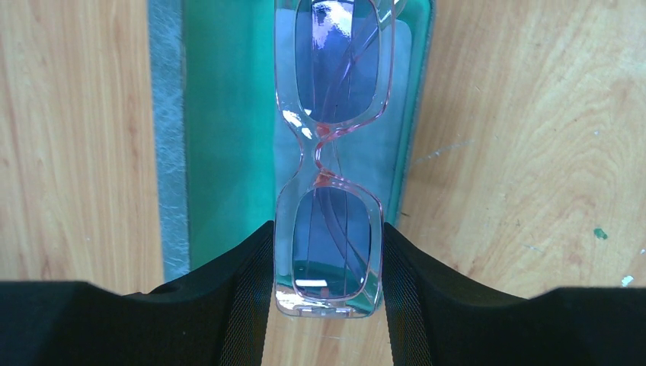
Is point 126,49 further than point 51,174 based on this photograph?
No

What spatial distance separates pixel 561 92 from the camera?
5.44 inches

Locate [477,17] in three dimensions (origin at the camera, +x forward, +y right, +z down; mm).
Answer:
(142, 65, -73)

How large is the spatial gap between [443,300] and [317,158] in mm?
80

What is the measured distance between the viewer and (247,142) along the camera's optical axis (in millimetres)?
150

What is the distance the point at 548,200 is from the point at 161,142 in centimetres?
16.6

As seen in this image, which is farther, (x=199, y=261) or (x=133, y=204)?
(x=133, y=204)

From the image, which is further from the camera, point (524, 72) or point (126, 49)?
point (126, 49)

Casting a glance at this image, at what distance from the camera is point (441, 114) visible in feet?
0.518

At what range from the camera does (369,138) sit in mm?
166

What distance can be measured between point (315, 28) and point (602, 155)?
0.430 ft

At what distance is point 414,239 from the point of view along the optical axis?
180mm

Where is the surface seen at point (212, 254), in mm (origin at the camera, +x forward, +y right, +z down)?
(143, -50, 30)

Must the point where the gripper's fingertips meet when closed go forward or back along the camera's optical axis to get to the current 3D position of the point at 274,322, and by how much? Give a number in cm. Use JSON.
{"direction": "forward", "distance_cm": 8.5}

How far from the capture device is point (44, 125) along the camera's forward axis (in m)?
0.273

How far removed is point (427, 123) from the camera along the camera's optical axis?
161 mm

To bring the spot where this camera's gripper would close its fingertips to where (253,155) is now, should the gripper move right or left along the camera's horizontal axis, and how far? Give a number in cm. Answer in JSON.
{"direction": "left", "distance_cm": 3.5}

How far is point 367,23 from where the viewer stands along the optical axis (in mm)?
118

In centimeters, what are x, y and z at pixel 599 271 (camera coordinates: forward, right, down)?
(15.0, 12.5, 4.0)

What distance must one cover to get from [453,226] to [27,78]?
343mm

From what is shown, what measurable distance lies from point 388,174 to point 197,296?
0.409ft

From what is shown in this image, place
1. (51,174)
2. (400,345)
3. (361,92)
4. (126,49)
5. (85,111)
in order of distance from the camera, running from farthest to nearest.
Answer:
(51,174)
(85,111)
(126,49)
(361,92)
(400,345)

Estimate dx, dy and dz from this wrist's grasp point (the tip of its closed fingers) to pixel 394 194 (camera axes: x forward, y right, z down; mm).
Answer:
(23, 35, -14)

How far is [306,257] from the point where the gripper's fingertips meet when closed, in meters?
0.018

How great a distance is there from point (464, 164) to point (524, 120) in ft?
0.105

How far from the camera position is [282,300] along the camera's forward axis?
13.8 centimetres

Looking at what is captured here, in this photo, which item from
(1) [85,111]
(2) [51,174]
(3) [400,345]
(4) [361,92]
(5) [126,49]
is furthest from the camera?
(2) [51,174]
